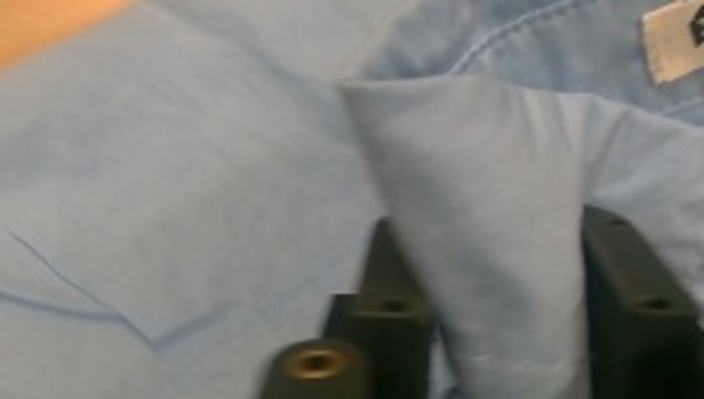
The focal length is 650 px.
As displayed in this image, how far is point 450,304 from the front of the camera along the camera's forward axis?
0.091 meters

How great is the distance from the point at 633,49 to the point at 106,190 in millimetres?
137

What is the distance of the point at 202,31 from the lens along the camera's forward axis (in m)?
0.211

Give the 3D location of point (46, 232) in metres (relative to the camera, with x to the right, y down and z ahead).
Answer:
(-0.074, 0.008, 0.170)

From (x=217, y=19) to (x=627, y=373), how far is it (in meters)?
0.177

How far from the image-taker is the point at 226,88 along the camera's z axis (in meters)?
0.199

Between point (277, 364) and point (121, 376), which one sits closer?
point (277, 364)

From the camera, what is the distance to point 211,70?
20.3cm

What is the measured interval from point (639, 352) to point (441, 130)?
45 mm

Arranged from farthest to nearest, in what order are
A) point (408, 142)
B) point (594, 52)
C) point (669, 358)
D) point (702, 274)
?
point (594, 52)
point (702, 274)
point (408, 142)
point (669, 358)

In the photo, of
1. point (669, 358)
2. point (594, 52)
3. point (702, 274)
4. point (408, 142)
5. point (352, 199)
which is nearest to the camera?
point (669, 358)

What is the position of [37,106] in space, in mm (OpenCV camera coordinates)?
(-87, -26, 194)

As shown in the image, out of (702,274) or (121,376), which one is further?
(121,376)

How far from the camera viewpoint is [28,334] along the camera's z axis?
0.504 feet

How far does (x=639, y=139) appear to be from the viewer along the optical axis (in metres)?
0.133

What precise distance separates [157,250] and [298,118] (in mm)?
55

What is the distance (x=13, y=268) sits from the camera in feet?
0.537

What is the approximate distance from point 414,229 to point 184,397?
0.255 feet

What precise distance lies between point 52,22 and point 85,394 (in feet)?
0.410

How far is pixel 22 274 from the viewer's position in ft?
0.533

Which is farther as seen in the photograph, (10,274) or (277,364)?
(10,274)

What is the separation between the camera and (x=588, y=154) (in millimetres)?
126

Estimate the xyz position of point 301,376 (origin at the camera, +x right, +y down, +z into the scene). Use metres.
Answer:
(-0.005, 0.019, 0.071)
